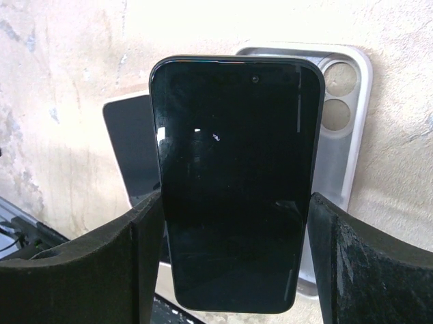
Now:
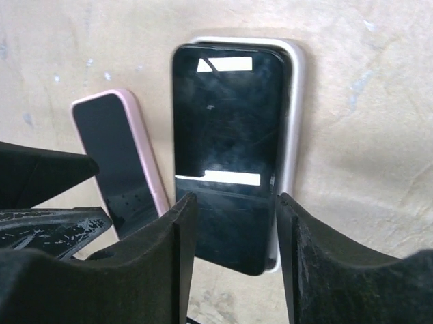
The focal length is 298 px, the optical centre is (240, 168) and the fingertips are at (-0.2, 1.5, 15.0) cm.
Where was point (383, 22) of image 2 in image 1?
out of view
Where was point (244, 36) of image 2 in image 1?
[306, 40]
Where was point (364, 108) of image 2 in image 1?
out of view
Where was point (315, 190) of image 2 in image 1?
[375, 214]
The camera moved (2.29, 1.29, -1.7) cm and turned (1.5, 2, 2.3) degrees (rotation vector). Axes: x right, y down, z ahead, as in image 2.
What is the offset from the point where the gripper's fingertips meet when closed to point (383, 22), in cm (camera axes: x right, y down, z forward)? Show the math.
In image 1: out of view, so can't triangulate
Estimated depth: about 13.3 cm
Right of the camera = (x - centre x) * depth / focal length = (383 - 240) * 13.3 / 298 = 6.4 cm
Down from the camera = (y - centre y) * depth / focal length = (22 - 168) * 13.3 / 298 = -6.5 cm
Offset = (right, down, depth) - fingertips = (6.4, -6.5, 13.3) - (-0.2, 1.5, 15.0) = (6.6, -8.0, -1.7) cm
Would closing now pinch that exact spot? no
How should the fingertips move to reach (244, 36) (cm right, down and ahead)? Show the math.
In image 1: (306, 40)
Lens distortion: small
Corrected for the turn = (306, 40) rotated by (-1.5, -2, -2.3) degrees = (290, 48)
Parallax in x = 290 - 244 = 46 px
Pixels from centre = 290 - 240 = 50 px
Depth = (focal length * move right - pixels from centre * move ahead) / parallax = (298 * 2.29 - 50 * (-1.7)) / 46 = (682.42 - (-85)) / 46 = 767.42 / 46 = 16.7 cm
Right of the camera = (x - centre x) * depth / focal length = (244 - 240) * 16.7 / 298 = 0.2 cm
Down from the camera = (y - centre y) * depth / focal length = (36 - 168) * 16.7 / 298 = -7.4 cm
Offset = (right, down, depth) - fingertips = (0.2, -7.4, 16.7) - (-0.2, 1.5, 15.0) = (0.4, -8.9, 1.7) cm
Would closing now pinch that exact spot? no
